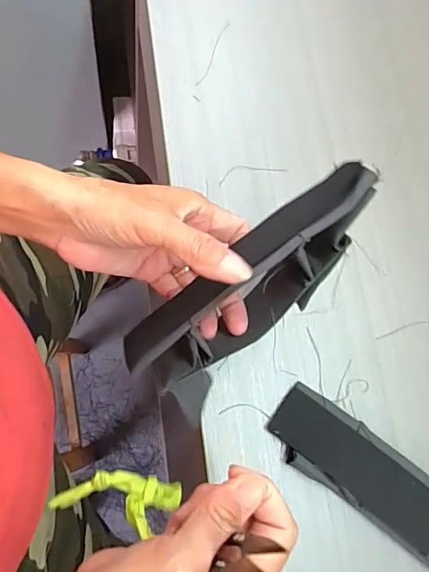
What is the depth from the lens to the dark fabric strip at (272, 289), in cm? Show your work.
Edge pixels: (131, 373), (378, 180)
True size parallel to the image plane ≈ 19.2 cm
Apparent size = √((378 − 131)² + (373 − 180)²) = 313 px
Focal length ≈ 460 px
Depth = focal length × true size / apparent size = 460 × 19.2 / 313 = 28.2 cm
